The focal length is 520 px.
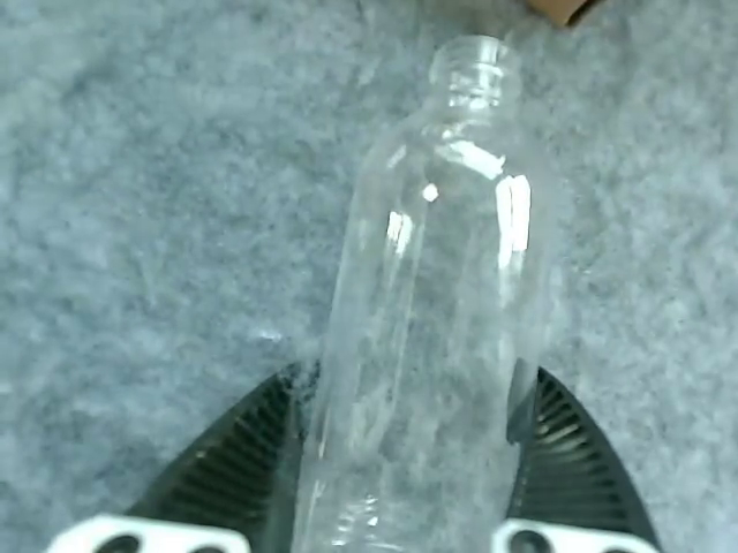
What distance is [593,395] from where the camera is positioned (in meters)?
0.133

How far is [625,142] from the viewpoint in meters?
0.140

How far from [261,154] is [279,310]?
1.44 inches

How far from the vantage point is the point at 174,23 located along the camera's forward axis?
0.390 feet

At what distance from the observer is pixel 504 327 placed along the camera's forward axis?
13.8 centimetres

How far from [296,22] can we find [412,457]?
0.111 meters

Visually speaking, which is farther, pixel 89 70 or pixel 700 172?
pixel 700 172

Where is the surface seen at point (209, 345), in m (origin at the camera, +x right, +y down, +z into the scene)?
(-0.039, 0.015, 0.116)

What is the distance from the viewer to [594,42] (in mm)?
141

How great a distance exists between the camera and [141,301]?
0.373ft

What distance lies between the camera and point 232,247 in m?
0.119

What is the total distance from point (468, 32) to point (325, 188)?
55mm

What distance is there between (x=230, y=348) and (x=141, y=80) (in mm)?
63

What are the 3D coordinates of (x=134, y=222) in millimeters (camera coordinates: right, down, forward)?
(-55, -12, 115)

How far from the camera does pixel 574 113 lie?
138mm

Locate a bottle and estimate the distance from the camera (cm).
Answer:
(438,287), 13.6 cm

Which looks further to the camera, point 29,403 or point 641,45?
point 641,45
